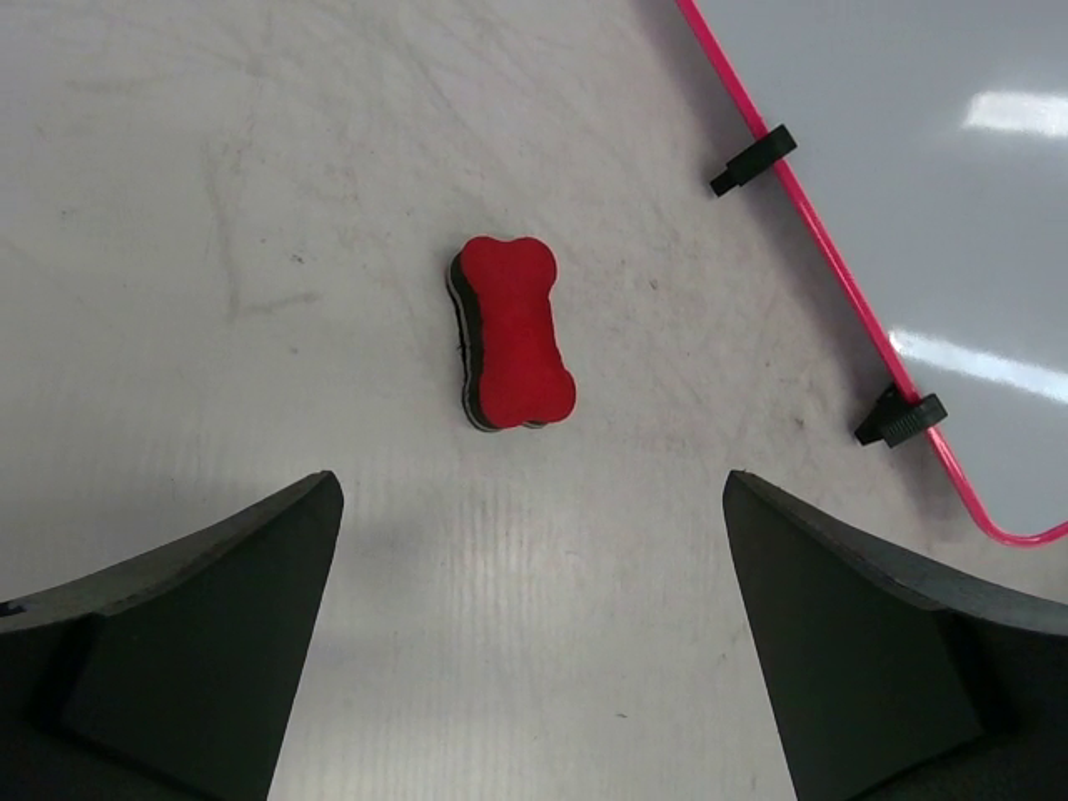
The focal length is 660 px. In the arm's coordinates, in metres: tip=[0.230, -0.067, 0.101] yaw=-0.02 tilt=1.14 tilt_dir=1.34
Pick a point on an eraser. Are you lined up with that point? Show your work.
Eraser: at (511, 331)
Going straight down, the gripper lands at: (424, 508)
Error right in the picture ≈ 0.025 m
Error up in the picture ≈ 0.064 m
Picture right, in the arm's axes = (cos(yaw), sin(yaw)) = (cos(-0.02), sin(-0.02)) = (1.000, -0.020)
Picture up, in the arm's axes = (-sin(yaw), cos(yaw)) = (0.020, 1.000)
Move = error right × picture right + error up × picture up = 0.025 × (1.000, -0.020) + 0.064 × (0.020, 1.000) = (0.026, 0.064) m
Goal = tip + move = (0.230, -0.067) + (0.026, 0.064) = (0.256, -0.003) m
Distance to move = √(0.026² + 0.064²) = 0.069 m
Lined up (within 0.02 m)? 0.069 ≥ 0.02, so no
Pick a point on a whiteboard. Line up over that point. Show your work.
Whiteboard: at (935, 167)
Going straight down, the gripper lands at: (424, 508)
Error right in the picture ≈ 0.218 m
Error up in the picture ≈ 0.155 m
Picture right, in the arm's axes = (cos(yaw), sin(yaw)) = (cos(-0.02), sin(-0.02)) = (1.000, -0.020)
Picture up, in the arm's axes = (-sin(yaw), cos(yaw)) = (0.020, 1.000)
Move = error right × picture right + error up × picture up = 0.218 × (1.000, -0.020) + 0.155 × (0.020, 1.000) = (0.221, 0.151) m
Goal = tip + move = (0.230, -0.067) + (0.221, 0.151) = (0.451, 0.084) m
Distance to move = √(0.221² + 0.151²) = 0.268 m
Lined up before the move (within 0.02 m)? 0.268 ≥ 0.02, so no
